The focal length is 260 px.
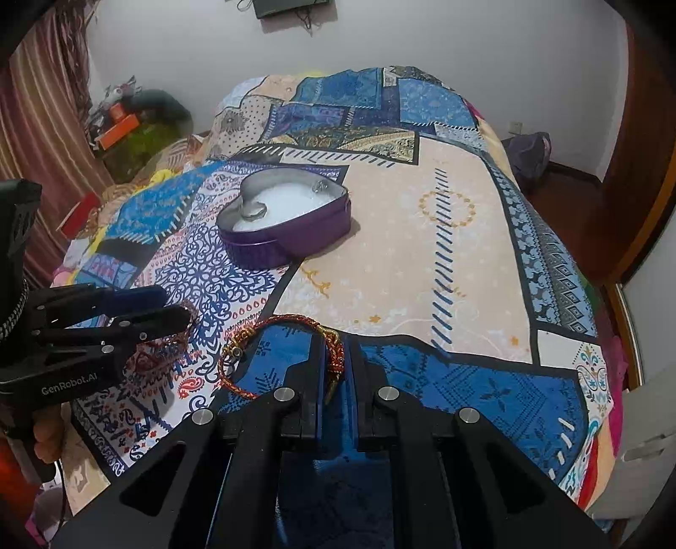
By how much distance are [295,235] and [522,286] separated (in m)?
0.167

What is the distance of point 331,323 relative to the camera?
0.143 meters

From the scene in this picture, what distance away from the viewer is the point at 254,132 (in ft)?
1.832

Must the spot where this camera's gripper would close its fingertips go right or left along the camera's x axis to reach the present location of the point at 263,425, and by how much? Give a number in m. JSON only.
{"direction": "left", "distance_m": 0.020}

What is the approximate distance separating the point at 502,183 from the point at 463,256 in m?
0.144

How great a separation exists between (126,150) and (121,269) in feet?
5.169

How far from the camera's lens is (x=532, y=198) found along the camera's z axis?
104.0 centimetres

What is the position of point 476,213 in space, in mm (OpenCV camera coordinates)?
(132, -59, 202)

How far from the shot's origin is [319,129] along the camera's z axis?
0.317m

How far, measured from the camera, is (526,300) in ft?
0.469

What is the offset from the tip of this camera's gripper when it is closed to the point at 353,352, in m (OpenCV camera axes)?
(0.009, -0.007, -0.028)

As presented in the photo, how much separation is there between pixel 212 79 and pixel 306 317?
5.775 ft

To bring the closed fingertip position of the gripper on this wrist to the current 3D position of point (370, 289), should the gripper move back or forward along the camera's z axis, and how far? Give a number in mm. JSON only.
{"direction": "forward", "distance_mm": 34}

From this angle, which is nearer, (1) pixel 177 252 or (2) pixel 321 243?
(2) pixel 321 243

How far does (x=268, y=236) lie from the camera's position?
16.5 centimetres

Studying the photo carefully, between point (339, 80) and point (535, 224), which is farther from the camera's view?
point (339, 80)

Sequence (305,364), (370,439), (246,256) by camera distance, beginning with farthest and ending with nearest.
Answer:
(246,256) > (305,364) > (370,439)

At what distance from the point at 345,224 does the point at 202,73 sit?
5.709 ft

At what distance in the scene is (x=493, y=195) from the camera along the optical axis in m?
0.215

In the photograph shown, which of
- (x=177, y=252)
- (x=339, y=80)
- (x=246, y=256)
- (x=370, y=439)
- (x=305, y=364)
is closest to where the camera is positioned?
(x=370, y=439)

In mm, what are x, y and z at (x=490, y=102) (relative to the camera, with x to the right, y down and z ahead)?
(916, -1000, 1011)

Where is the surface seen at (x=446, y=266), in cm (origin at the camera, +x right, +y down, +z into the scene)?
(8.3, -0.9, 17.2)

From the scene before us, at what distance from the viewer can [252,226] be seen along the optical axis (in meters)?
0.175

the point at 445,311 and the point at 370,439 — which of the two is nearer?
the point at 370,439

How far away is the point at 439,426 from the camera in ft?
0.206

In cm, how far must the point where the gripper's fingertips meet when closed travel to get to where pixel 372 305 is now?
4.0

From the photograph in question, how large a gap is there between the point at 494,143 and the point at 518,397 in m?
0.605
